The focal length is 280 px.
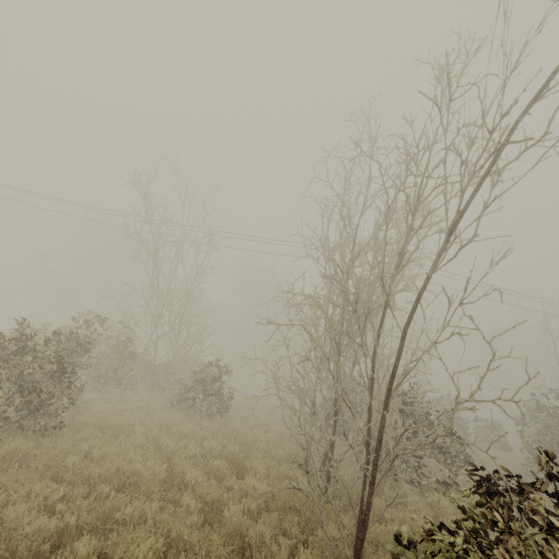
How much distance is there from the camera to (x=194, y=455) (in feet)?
27.8

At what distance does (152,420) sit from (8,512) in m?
7.35

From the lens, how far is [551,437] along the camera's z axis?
13.3 m

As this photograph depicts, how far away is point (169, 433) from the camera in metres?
9.97

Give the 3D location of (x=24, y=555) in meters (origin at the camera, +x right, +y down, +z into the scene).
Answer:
(-3.37, 3.65, 3.70)

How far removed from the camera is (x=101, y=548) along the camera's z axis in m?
3.95

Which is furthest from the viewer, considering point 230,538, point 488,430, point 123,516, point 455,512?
point 488,430

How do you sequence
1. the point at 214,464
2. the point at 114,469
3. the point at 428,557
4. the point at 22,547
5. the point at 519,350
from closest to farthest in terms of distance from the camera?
the point at 428,557
the point at 22,547
the point at 114,469
the point at 214,464
the point at 519,350

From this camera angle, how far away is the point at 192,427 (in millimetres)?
10102

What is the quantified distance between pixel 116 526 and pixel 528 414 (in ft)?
63.8

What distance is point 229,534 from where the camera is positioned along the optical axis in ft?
15.1

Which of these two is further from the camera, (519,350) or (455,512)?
(519,350)

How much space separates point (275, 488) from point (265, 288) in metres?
32.7

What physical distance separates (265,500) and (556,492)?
5.81 metres

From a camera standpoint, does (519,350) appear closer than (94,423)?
No

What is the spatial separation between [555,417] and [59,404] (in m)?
19.8

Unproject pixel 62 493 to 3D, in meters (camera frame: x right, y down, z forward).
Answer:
(-3.89, 3.82, 5.00)
